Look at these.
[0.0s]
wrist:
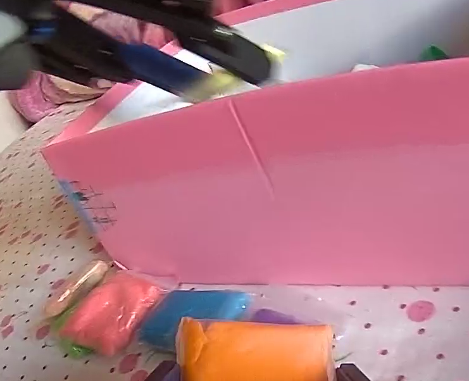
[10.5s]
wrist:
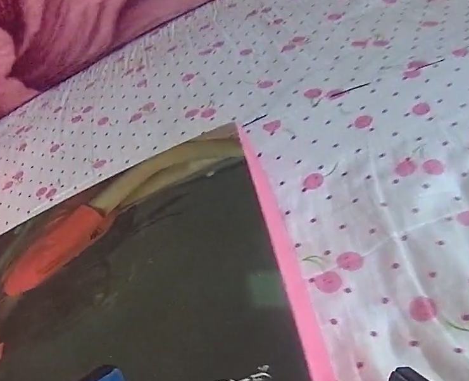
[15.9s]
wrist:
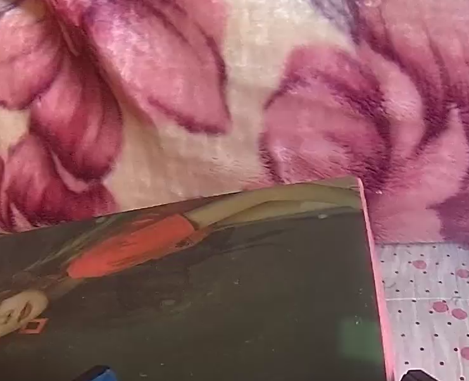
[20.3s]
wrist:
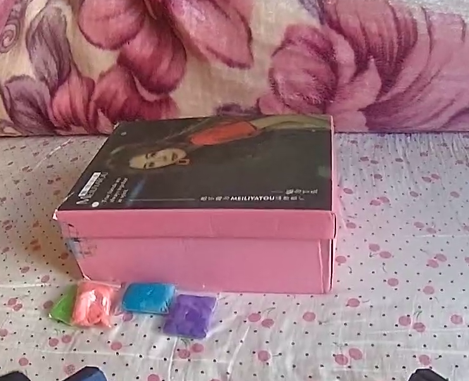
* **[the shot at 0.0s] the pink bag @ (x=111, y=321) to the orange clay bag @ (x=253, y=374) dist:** 13.4 centimeters
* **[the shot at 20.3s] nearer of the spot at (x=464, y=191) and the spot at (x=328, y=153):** the spot at (x=328, y=153)
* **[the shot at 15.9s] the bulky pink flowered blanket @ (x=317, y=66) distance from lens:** 36.3 centimeters
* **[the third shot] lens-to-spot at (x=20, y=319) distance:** 20.1 centimeters
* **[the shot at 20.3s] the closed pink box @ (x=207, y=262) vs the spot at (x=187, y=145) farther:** the spot at (x=187, y=145)
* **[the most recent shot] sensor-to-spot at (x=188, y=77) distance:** 76.9 centimeters
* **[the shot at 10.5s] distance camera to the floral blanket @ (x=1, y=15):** 50.4 centimeters
